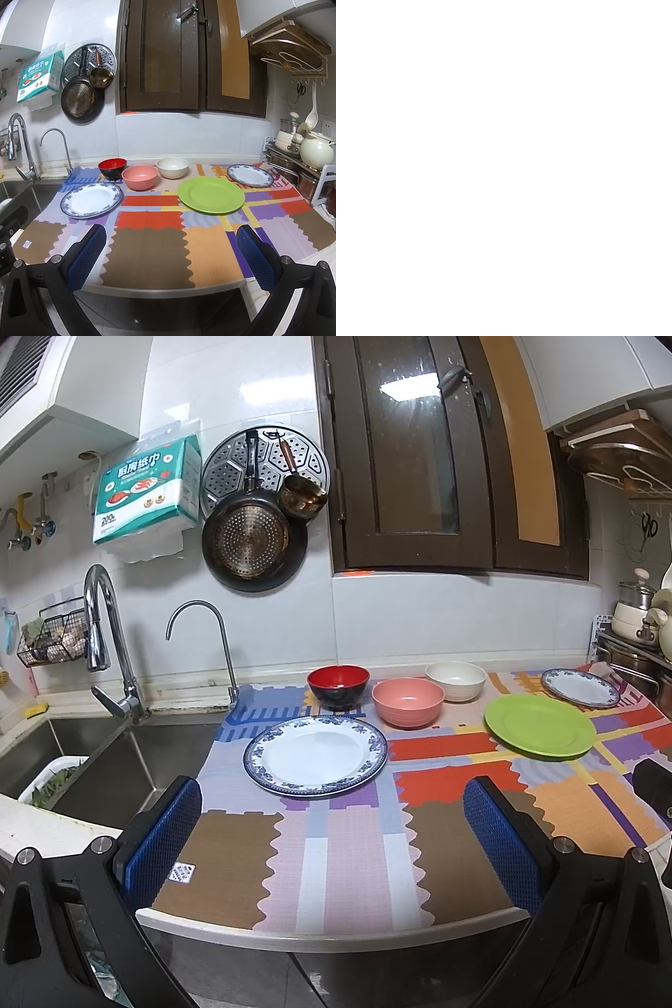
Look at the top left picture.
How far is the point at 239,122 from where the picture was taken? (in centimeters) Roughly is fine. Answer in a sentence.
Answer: The estimated depth of the point at 239,122 from the camera is 65cm.
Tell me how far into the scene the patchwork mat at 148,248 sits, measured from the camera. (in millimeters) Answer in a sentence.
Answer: The distance from the camera to the patchwork mat at 148,248 is 297mm.
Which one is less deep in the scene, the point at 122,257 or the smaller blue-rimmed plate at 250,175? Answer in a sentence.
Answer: The nearer to the camera, of the point at 122,257 and the smaller blue-rimmed plate at 250,175, is the point at 122,257.
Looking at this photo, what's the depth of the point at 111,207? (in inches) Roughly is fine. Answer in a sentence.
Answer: Relative to the camera, the point at 111,207 sits at a depth of 16in.
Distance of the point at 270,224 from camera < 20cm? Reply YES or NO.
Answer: NO
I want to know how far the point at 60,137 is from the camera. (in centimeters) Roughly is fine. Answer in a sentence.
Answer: Relative to the camera, the point at 60,137 sits at a depth of 63cm.
